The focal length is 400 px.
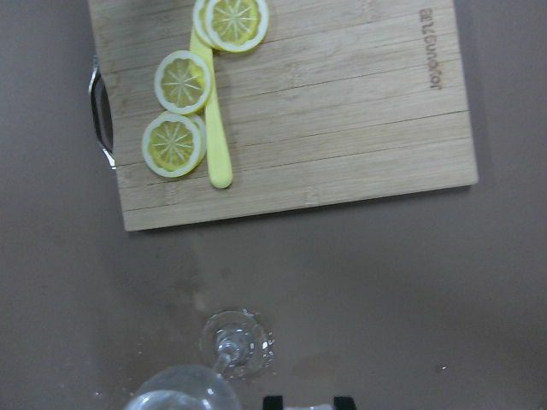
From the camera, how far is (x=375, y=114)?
0.350 m

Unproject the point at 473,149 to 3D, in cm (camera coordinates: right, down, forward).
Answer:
(17.2, -4.7, 34.2)

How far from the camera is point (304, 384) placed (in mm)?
386

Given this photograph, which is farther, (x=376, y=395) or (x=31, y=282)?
(x=31, y=282)

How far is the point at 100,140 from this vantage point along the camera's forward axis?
0.402 meters

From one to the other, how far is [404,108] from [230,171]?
0.165m

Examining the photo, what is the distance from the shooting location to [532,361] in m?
0.355

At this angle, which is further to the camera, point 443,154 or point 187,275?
point 187,275

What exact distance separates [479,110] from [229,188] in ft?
0.774

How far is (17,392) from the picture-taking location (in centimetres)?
43.1

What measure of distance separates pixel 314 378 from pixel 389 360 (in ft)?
0.244

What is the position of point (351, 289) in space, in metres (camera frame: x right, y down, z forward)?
(0.073, 0.081, 0.375)

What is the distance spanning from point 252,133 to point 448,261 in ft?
0.705

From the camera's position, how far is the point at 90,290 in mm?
413

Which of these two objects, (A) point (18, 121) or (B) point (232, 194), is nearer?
(B) point (232, 194)

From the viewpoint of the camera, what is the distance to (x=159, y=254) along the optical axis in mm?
401

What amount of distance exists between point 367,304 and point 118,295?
252 millimetres

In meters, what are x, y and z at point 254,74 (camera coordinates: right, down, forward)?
(-0.019, -0.119, 0.364)

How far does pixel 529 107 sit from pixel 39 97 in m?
0.474

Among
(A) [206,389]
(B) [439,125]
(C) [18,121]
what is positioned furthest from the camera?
(C) [18,121]

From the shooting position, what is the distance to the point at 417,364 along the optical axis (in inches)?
14.56

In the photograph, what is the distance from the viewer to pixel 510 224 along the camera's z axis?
0.353 m

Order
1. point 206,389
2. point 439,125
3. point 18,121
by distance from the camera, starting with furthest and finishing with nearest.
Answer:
point 18,121, point 439,125, point 206,389
